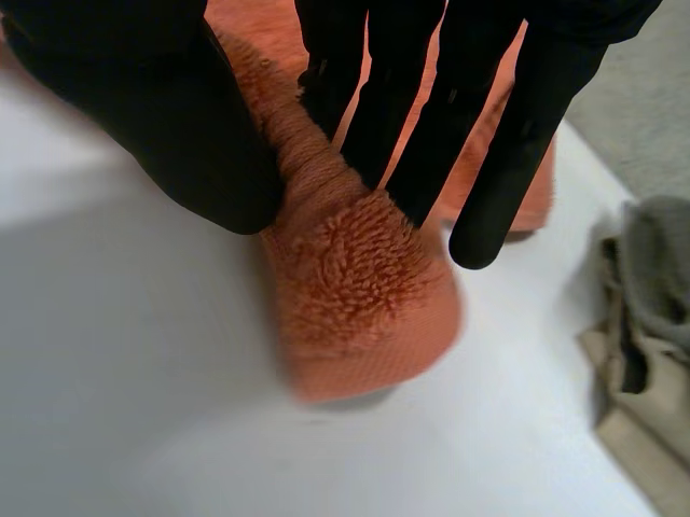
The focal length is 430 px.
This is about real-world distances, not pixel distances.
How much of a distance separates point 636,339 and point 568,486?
0.252 ft

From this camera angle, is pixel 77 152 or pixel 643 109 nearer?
pixel 77 152

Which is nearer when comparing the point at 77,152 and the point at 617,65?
the point at 77,152

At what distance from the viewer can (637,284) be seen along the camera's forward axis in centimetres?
21.6

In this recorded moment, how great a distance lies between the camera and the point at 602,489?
16.3cm

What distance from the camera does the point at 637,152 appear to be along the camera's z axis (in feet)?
1.694

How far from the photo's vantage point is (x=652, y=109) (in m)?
0.496

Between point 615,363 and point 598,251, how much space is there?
12.3cm

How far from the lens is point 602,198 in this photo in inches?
15.92

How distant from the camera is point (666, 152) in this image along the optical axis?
50.2cm

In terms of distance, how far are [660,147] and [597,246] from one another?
12.40 inches

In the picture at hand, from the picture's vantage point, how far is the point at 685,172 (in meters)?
0.499

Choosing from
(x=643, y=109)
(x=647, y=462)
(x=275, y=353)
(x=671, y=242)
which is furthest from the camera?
(x=643, y=109)

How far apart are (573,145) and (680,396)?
391 mm

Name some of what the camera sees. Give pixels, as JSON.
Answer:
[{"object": "bunched towel", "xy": [356, 292]}]

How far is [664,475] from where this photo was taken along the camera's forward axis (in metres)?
0.169

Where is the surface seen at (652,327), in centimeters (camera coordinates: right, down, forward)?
(14.0, 3.3, 19.0)

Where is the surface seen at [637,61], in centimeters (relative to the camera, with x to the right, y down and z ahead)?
(34.5, -22.5, 48.9)
